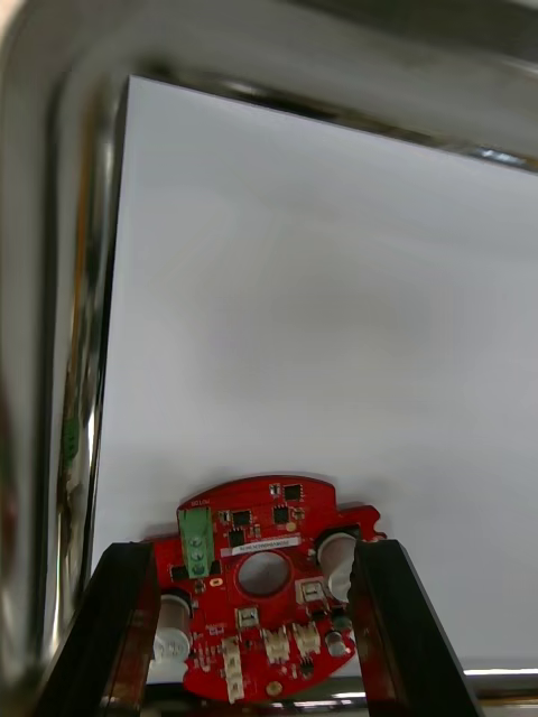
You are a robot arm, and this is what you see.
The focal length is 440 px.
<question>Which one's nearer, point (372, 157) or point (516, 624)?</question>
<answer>Going with point (372, 157).</answer>
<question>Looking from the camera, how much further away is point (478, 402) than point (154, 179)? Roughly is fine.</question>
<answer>Roughly 4 cm farther from the camera.</answer>
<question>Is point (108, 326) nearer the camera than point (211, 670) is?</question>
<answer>Yes.</answer>
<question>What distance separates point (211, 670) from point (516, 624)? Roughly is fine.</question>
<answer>~14 cm</answer>
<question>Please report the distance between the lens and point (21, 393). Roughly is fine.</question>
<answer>Roughly 11 cm from the viewpoint.</answer>
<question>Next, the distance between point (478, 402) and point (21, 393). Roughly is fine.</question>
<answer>The distance is about 14 cm.</answer>
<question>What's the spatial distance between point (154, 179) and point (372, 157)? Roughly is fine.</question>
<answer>Looks like 6 cm.</answer>
